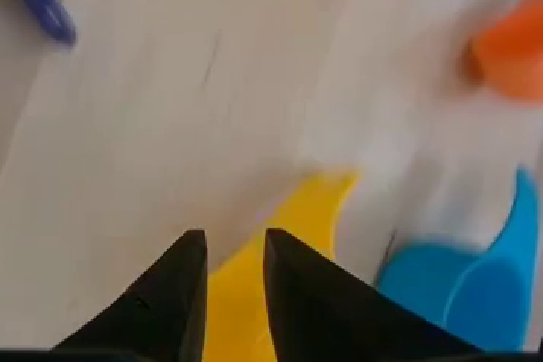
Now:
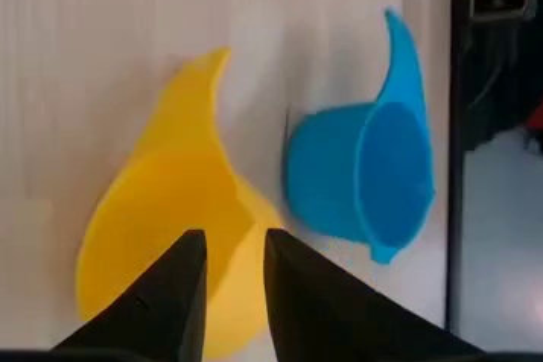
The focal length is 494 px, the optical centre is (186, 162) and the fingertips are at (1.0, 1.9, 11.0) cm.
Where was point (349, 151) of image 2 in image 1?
[444, 292]
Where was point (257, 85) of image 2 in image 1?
[375, 202]
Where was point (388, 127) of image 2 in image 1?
[490, 281]
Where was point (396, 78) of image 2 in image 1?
[510, 235]
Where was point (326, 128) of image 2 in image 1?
[428, 262]
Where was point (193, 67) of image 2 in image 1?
[324, 176]
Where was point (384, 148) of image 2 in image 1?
[481, 299]
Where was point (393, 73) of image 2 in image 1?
[508, 230]
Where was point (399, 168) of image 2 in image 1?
[492, 318]
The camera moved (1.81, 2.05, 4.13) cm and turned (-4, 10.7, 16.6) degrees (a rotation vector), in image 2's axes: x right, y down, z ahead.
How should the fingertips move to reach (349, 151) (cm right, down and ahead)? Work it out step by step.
In image 1: (444, 292)
Lens distortion: small
With the camera's turn undone = (444, 292) rotated by (4, -10.7, -16.6) degrees = (354, 188)
Disparity in y = 188 - 151 = 37 px
Pixels from centre = 188 - 162 = 26 px
Depth = (focal length · move down - pixels from centre · move ahead) / disparity = (494 · 2.05 - 26 · 4.13) / 37 = (1012.7 - 107.38) / 37 = 905.32 / 37 = 24.5 cm
Right of the camera = (x - centre x) · depth / focal length = (349 - 186) · 24.5 / 494 = 8.1 cm
Down from the camera = (y - centre y) · depth / focal length = (151 - 162) · 24.5 / 494 = -0.5 cm
Offset = (right, down, depth) - fingertips = (8.1, -0.5, 24.5) - (1.0, 1.9, 11.0) = (7.1, -2.4, 13.5) cm
Between the fingers? no
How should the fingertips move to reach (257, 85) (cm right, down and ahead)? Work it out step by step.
In image 1: (375, 202)
Lens distortion: small
With the camera's turn undone = (375, 202) rotated by (4, -10.7, -16.6) degrees = (275, 127)
Disparity in y = 127 - 85 = 42 px
Pixels from centre = 127 - 162 = -35 px
Depth = (focal length · move down - pixels from centre · move ahead) / disparity = (494 · 2.05 - (-35) · 4.13) / 42 = (1012.7 - (-144.55)) / 42 = 1157.25 / 42 = 27.6 cm
Right of the camera = (x - centre x) · depth / focal length = (257 - 186) · 27.6 / 494 = 4.0 cm
Down from the camera = (y - centre y) · depth / focal length = (85 - 162) · 27.6 / 494 = -4.3 cm
Offset = (right, down, depth) - fingertips = (4.0, -4.3, 27.6) - (1.0, 1.9, 11.0) = (3.0, -6.2, 16.6) cm
Between the fingers? no
